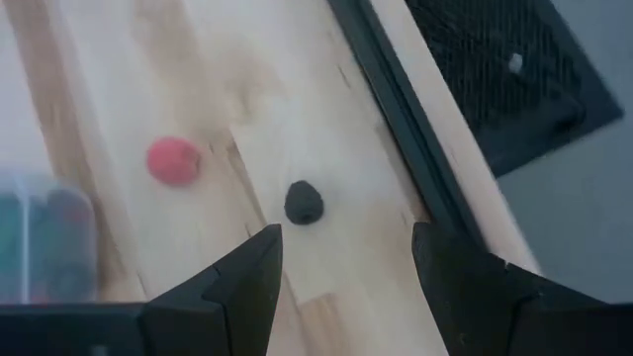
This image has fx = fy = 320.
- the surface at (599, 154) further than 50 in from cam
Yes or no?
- no
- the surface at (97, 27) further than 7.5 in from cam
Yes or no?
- yes
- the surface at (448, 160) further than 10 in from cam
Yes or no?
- no
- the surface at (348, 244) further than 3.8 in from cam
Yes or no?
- yes
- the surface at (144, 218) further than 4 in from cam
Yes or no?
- yes
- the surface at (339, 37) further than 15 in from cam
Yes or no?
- no
